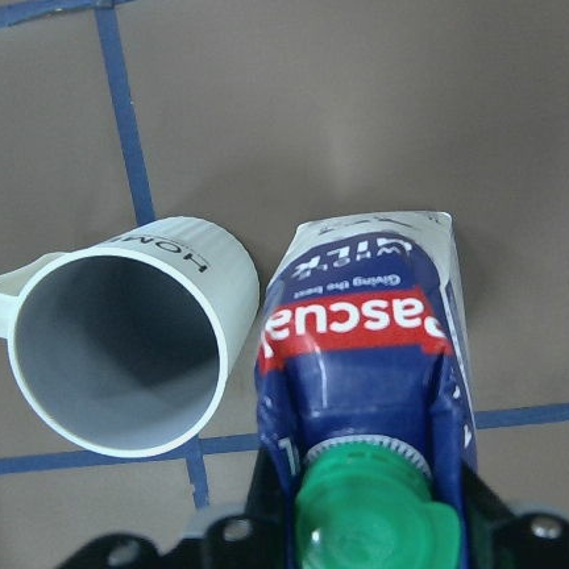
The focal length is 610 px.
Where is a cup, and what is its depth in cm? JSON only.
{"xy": [127, 328], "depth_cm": 30.9}
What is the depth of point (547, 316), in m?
0.306
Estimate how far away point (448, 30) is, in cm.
28.2
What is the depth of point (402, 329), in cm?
13.2
